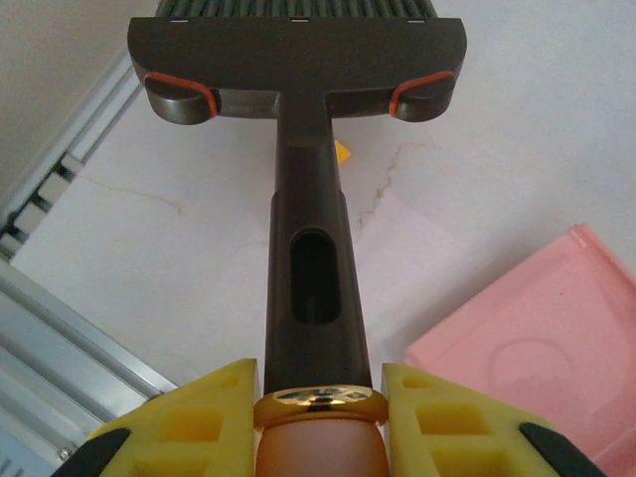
Is pixel (457,153) nearer the camera than pixel (234,23) is? Answer in JSON.
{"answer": false}
What is the true 3D distance from pixel (10,103) to pixel (27,28)? In inches, please. Answer in JSON.
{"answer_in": 2.2}
In terms of distance from the camera, does pixel (388,142) exceed pixel (143,456)? Answer in JSON.
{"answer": true}
Give the depth of pixel (27,28) relative to the camera. In inches, please. Answer in JSON.
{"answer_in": 10.3}
